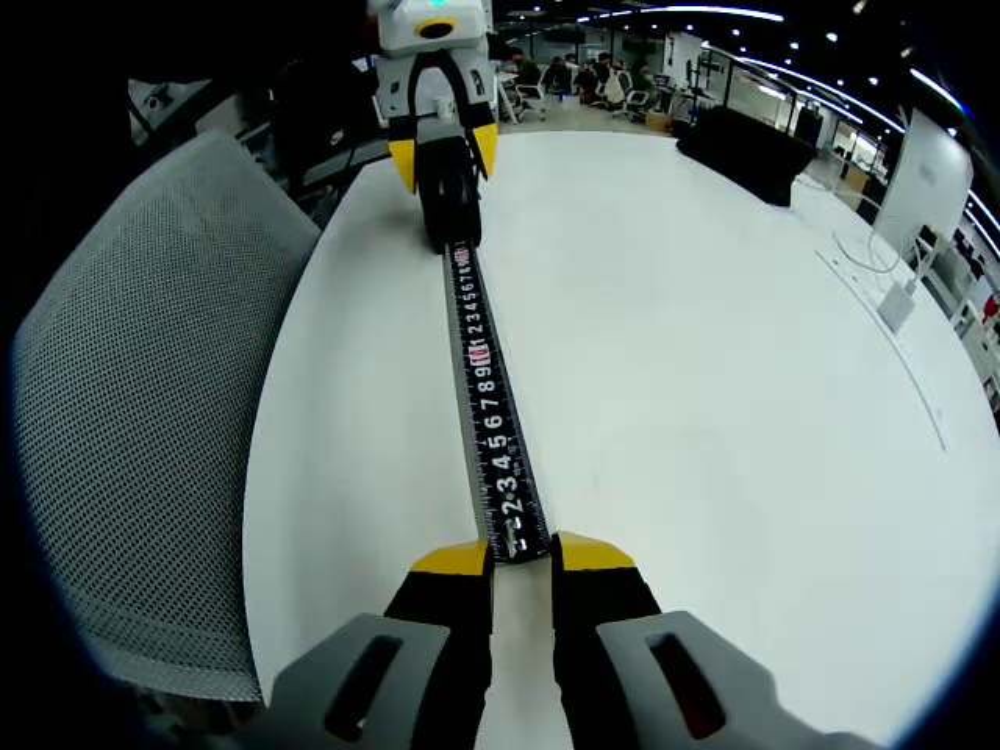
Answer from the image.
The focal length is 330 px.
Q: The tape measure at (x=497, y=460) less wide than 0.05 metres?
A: Yes
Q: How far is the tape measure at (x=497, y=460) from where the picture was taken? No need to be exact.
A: ~6 inches
